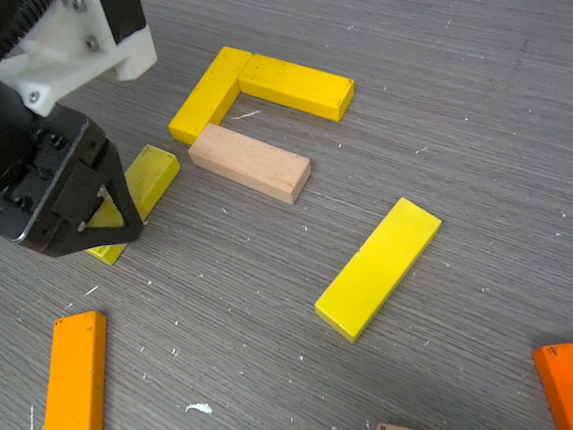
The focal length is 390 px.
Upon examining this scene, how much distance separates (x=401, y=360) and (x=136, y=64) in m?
0.218

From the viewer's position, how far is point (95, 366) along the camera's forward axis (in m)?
0.230

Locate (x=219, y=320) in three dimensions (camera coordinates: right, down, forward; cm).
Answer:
(-4.3, 6.4, 24.6)

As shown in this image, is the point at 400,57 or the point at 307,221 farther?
the point at 400,57

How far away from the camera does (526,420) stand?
0.191 meters

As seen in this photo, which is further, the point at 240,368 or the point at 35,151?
the point at 240,368

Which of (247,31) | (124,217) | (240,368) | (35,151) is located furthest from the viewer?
(247,31)

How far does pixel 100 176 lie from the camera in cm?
21.2

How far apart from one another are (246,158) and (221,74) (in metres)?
0.088

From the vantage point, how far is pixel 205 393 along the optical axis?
0.223 meters

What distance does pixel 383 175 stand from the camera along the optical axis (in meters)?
0.282

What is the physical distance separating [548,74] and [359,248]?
0.195 meters

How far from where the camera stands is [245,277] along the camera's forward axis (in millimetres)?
258

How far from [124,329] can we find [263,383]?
102 mm

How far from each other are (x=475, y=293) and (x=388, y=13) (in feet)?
0.826

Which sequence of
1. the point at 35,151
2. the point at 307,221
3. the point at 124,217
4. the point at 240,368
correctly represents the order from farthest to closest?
the point at 307,221 > the point at 124,217 > the point at 240,368 > the point at 35,151

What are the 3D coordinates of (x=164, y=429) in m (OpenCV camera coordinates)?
(-0.072, 0.118, 0.216)

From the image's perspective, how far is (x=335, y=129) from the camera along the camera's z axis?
0.310 meters

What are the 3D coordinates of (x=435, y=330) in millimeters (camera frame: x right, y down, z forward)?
(87, 64, 221)

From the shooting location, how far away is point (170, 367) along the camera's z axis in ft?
0.770

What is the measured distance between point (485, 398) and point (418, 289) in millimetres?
66

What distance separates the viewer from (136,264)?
277mm

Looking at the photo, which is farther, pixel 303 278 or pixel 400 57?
pixel 400 57
